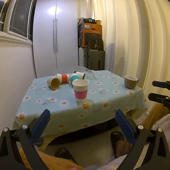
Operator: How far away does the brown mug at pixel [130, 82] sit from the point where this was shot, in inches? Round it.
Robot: 19
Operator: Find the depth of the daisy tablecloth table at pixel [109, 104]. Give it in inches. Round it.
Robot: 16
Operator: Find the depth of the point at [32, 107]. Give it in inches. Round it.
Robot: 13
